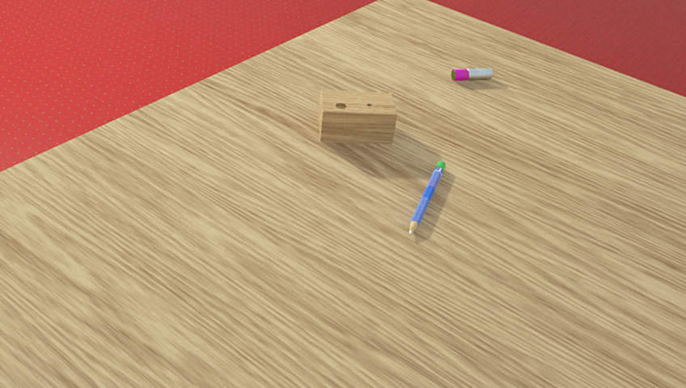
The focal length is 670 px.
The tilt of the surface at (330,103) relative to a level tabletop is 0°.
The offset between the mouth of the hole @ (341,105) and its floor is 4 millimetres.
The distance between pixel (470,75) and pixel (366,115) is 206 millimetres.
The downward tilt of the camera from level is 38°.
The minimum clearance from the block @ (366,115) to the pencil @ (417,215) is 55 millimetres.
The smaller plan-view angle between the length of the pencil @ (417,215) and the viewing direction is 16°.
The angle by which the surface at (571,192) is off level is 0°.
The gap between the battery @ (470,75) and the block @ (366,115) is 135 millimetres.
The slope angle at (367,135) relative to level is 90°.
